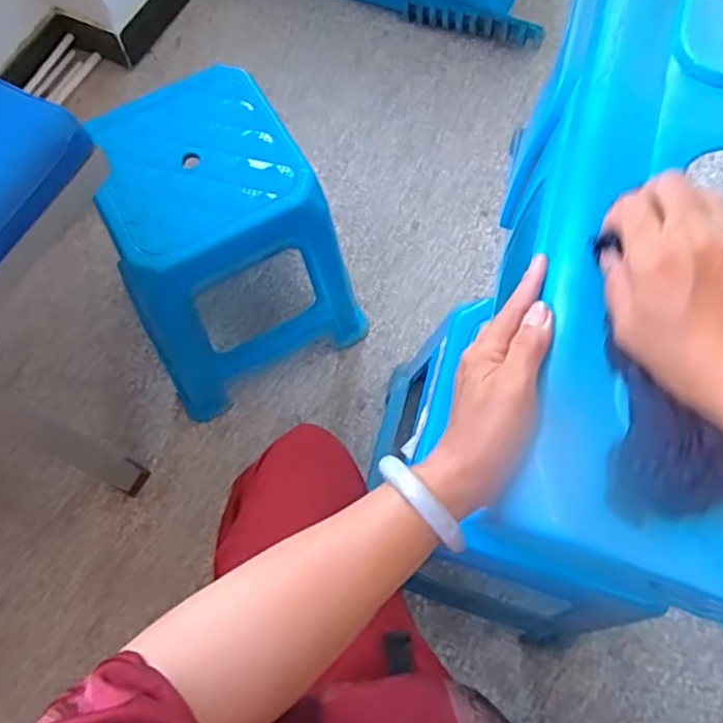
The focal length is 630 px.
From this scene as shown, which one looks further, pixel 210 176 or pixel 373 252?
pixel 373 252

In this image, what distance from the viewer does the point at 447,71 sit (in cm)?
148.3

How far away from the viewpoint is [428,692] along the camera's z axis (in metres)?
0.500

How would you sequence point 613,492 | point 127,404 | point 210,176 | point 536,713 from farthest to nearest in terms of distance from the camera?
point 127,404 > point 536,713 > point 210,176 > point 613,492

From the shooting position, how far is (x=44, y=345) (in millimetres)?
1249

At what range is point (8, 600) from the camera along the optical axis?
1072 mm

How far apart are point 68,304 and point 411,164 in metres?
0.817

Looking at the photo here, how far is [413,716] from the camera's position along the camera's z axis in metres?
0.474

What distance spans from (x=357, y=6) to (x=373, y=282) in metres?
0.817

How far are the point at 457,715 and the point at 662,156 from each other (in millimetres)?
420

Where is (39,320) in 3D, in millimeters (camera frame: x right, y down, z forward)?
(-684, -88, 1284)

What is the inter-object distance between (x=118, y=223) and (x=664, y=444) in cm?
68.4

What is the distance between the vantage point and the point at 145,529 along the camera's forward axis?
43.36 inches

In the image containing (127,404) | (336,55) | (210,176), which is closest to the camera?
(210,176)

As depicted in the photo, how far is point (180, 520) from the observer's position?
3.691 ft

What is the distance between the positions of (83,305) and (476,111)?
986mm

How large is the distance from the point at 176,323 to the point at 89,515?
1.449 ft

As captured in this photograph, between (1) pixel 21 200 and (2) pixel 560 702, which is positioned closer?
(1) pixel 21 200

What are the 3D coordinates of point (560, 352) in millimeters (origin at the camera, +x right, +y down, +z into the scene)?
(120, -7, 391)

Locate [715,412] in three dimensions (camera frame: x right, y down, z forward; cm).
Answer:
(16.3, 2.2, 30.5)

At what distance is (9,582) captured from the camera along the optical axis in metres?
1.074

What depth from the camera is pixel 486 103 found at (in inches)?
56.93

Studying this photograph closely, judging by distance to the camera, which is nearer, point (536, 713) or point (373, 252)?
point (536, 713)
